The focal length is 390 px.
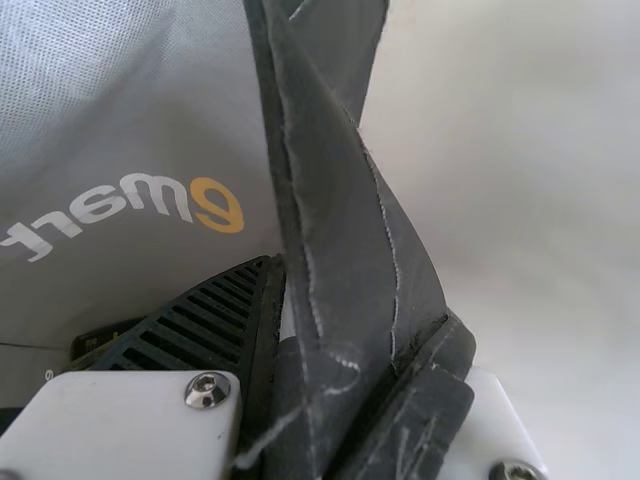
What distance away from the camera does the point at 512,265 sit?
0.260 m

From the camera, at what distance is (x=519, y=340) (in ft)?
0.876

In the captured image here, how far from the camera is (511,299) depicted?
265mm

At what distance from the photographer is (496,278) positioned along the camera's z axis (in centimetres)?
26.8

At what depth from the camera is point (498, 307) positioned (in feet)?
0.890
